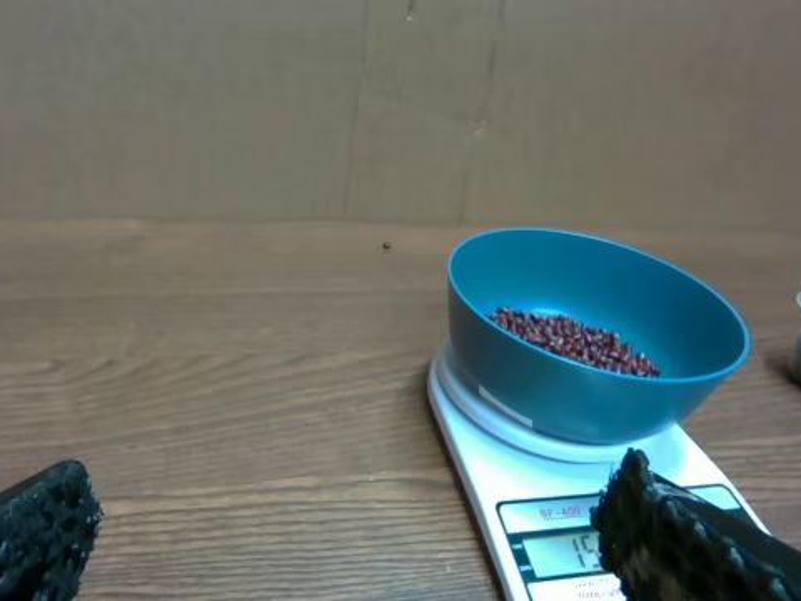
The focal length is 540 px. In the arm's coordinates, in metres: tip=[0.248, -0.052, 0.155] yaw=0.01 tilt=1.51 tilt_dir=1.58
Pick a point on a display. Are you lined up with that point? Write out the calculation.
Display: pixel (564, 553)
Spot straight below the gripper: below the picture
Error right in the picture ≈ 0.117 m
Error up in the picture ≈ 0.101 m
Picture right, in the arm's axes = (cos(yaw), sin(yaw)) = (cos(0.01), sin(0.01)) = (1.000, 0.010)
Picture up, in the arm's axes = (-sin(yaw), cos(yaw)) = (-0.010, 1.000)
Move = error right · picture right + error up · picture up = 0.117 · (1.000, 0.010) + 0.101 · (-0.010, 1.000) = (0.116, 0.102) m
Target = tip + move = (0.248, -0.052) + (0.116, 0.102) = (0.364, 0.050) m
Length of the move = √(0.116² + 0.102²) = 0.154 m
Lined up (within 0.02 m)? 0.154 ≥ 0.02, so no
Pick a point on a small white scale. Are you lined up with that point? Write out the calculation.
Small white scale: pixel (534, 476)
Spot straight below the gripper: below the picture
Error right in the picture ≈ 0.112 m
Error up in the picture ≈ 0.143 m
Picture right, in the arm's axes = (cos(yaw), sin(yaw)) = (cos(0.01), sin(0.01)) = (1.000, 0.010)
Picture up, in the arm's axes = (-sin(yaw), cos(yaw)) = (-0.010, 1.000)
Move = error right · picture right + error up · picture up = 0.112 · (1.000, 0.010) + 0.143 · (-0.010, 1.000) = (0.111, 0.144) m
Target = tip + move = (0.248, -0.052) + (0.111, 0.144) = (0.359, 0.092) m
Length of the move = √(0.111² + 0.144²) = 0.182 m
Lined up (within 0.02 m)? 0.182 ≥ 0.02, so no
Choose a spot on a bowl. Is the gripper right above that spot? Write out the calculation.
Bowl: pixel (549, 272)
Spot straight below the gripper: below the picture
Error right in the picture ≈ 0.146 m
Error up in the picture ≈ 0.284 m
Picture right, in the arm's axes = (cos(yaw), sin(yaw)) = (cos(0.01), sin(0.01)) = (1.000, 0.010)
Picture up, in the arm's axes = (-sin(yaw), cos(yaw)) = (-0.010, 1.000)
Move = error right · picture right + error up · picture up = 0.146 · (1.000, 0.010) + 0.284 · (-0.010, 1.000) = (0.143, 0.285) m
Target = tip + move = (0.248, -0.052) + (0.143, 0.285) = (0.391, 0.233) m
Length of the move = √(0.143² + 0.285²) = 0.319 m
Lined up (within 0.02 m)? 0.319 ≥ 0.02, so no
